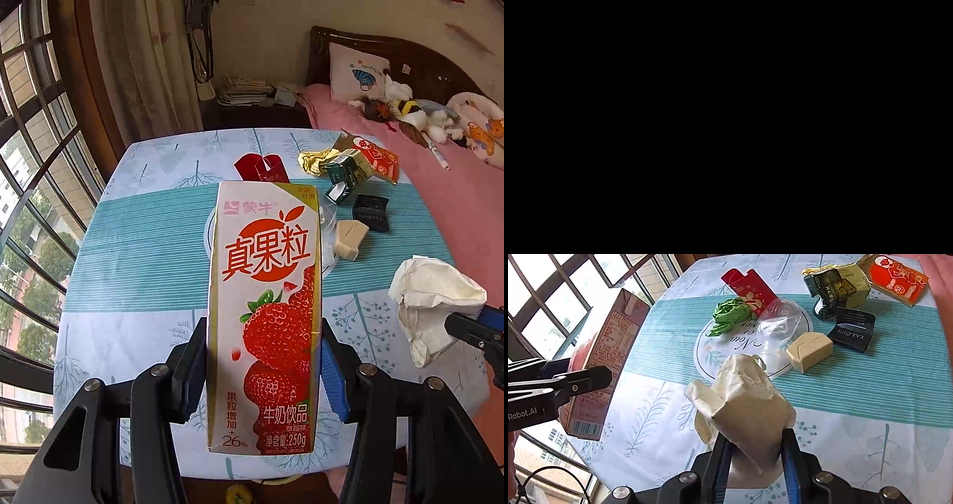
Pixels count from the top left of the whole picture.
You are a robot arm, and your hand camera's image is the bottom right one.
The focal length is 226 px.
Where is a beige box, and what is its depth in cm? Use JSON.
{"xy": [809, 351], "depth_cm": 28.7}
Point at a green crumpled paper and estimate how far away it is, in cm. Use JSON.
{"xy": [730, 316], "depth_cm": 37.6}
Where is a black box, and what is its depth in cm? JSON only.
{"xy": [853, 329], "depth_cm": 31.0}
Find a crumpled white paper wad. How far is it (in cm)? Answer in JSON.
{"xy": [744, 407], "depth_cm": 10.9}
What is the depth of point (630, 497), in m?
0.063
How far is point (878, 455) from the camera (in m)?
0.210
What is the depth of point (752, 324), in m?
0.393
